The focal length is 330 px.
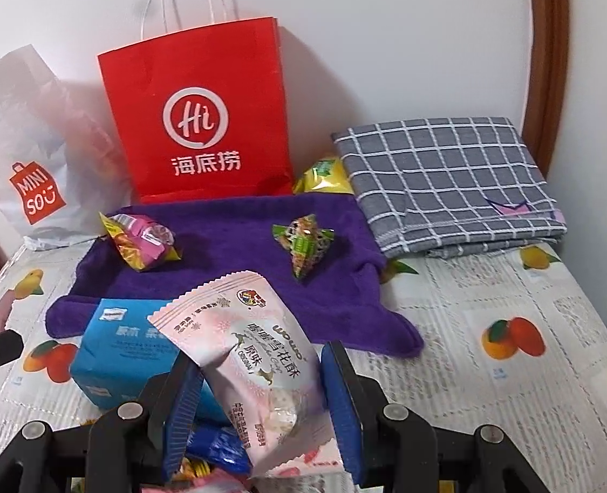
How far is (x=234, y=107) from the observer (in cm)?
37.5

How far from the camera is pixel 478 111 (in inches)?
19.51

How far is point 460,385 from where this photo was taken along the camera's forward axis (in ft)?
0.816

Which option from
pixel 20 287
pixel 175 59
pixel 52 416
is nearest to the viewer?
pixel 52 416

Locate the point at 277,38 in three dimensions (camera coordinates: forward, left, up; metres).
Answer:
(0.338, 0.024, 0.245)

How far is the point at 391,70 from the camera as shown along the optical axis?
45.7 cm

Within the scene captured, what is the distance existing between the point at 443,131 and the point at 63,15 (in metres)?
0.635

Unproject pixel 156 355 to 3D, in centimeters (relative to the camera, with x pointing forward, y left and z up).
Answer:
(21.7, 10.6, -7.9)

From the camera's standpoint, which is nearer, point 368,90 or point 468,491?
point 468,491

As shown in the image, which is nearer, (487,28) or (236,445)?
(236,445)

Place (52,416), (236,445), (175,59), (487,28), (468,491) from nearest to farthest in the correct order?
(468,491)
(236,445)
(52,416)
(175,59)
(487,28)

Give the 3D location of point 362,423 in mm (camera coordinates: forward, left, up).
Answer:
(73, -16, -43)

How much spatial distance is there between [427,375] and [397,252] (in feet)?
0.478

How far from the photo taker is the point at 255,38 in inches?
12.96

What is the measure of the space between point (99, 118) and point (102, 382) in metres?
0.445

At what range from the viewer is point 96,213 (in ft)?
1.393

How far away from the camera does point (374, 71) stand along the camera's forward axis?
0.458m

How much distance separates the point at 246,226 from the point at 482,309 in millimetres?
309

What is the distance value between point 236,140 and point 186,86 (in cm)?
9.5

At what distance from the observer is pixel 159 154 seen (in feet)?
1.337

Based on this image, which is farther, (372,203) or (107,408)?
(372,203)

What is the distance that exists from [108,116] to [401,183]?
46.7 centimetres

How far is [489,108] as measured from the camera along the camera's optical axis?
49.1cm
